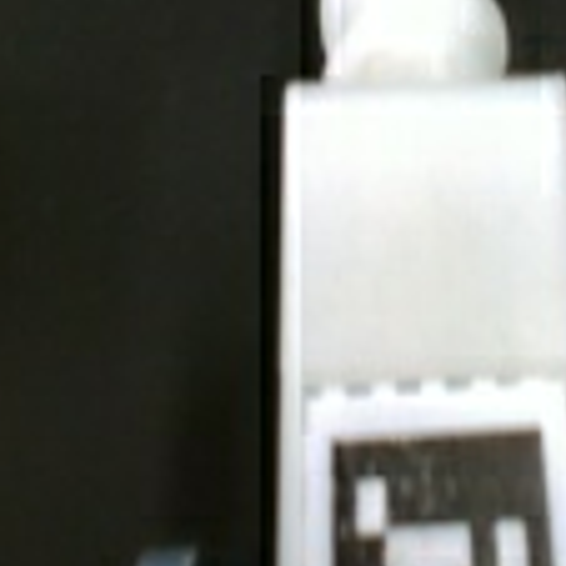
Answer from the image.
Query: How far is the point at x=272, y=408 from where the picture was taken (centimetres)?
Result: 10.9 cm
Query: What depth would a depth sensor at the camera report for the point at x=132, y=32 (centimetres)?
Result: 12.8 cm
Query: I'd like to know the distance between the point at x=252, y=152 and the point at x=177, y=543. I need it in centimetres.
Result: 3.4 cm
Query: Give me the range from the camera to the point at x=177, y=543. I need it in centimetres.
Result: 10.6 cm
Query: Please report the distance between the lens and the point at x=182, y=22. I need it in centimetres.
Result: 12.7 cm
Query: distance camera the point at x=252, y=152
I need it in centimetres.
Result: 12.0 cm
